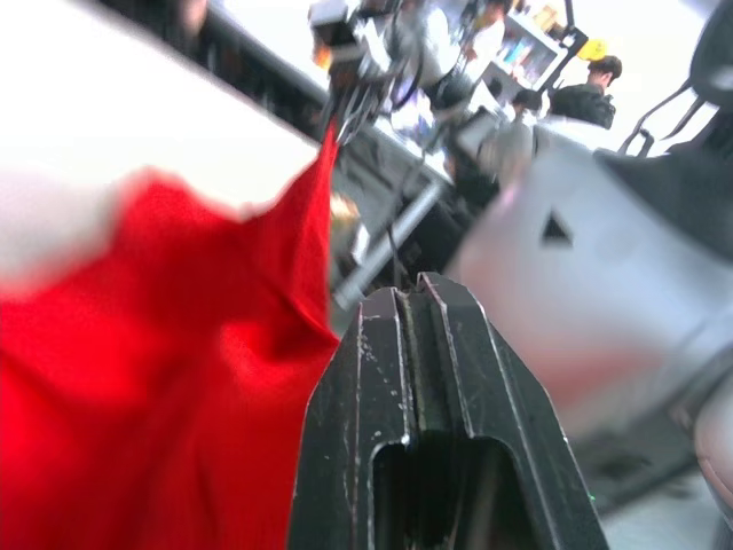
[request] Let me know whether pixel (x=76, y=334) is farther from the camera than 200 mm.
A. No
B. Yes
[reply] B
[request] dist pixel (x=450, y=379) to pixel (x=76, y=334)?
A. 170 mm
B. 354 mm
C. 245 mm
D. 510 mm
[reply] C
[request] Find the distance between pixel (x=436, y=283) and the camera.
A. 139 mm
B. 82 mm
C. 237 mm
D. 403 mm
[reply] B
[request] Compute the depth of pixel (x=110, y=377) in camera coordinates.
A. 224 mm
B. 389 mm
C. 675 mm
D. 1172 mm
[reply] A
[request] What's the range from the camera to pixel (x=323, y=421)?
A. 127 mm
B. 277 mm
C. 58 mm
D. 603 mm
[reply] C
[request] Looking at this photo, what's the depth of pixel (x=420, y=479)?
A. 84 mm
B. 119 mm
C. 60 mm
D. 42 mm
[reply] C
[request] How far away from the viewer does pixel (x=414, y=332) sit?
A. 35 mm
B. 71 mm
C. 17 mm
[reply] B
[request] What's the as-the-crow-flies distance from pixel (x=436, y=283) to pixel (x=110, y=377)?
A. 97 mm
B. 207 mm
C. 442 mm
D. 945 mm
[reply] B
